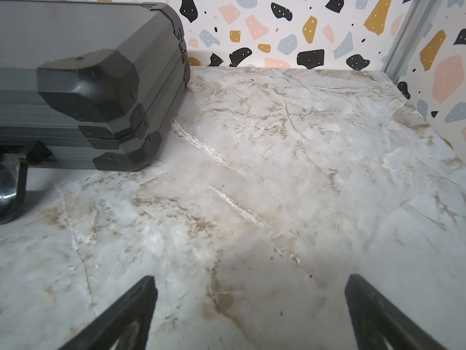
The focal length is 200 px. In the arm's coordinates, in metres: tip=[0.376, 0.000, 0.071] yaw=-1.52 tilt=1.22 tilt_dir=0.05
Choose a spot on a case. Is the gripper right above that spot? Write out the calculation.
Case: pixel (67, 60)
Going straight down, the gripper lands at: (251, 312)
Gap right in the picture ≈ -0.147 m
Gap up in the picture ≈ 0.134 m
Picture right, in the arm's axes = (cos(yaw), sin(yaw)) = (cos(-1.52), sin(-1.52)) = (0.051, -0.999)
Picture up, in the arm's axes = (-sin(yaw), cos(yaw)) = (0.999, 0.051)
Move = gap right * picture right + gap up * picture up = -0.147 * (0.051, -0.999) + 0.134 * (0.999, 0.051) = (0.126, 0.154) m
Target = tip + move = (0.376, 0.000) + (0.126, 0.154) = (0.502, 0.154) m
Length of the move = sqrt(0.126^2 + 0.154^2) = 0.199 m
Lined up (within 0.02 m)? 0.199 >= 0.02, so no
